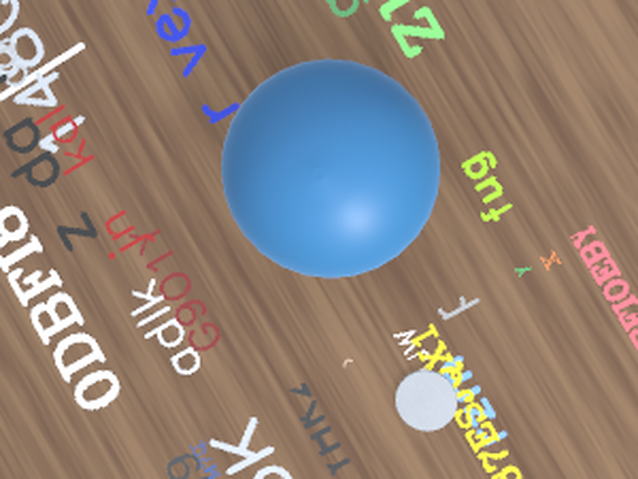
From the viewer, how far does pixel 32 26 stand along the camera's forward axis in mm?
413

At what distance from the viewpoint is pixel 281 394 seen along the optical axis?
417 mm

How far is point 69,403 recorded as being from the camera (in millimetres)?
426

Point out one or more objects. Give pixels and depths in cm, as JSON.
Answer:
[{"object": "coin", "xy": [426, 401], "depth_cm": 41.0}, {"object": "ball", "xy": [330, 169], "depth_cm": 34.0}]

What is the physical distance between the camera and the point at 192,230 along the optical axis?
41.4 cm

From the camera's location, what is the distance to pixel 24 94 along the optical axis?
415 millimetres

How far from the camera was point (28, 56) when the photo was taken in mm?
414
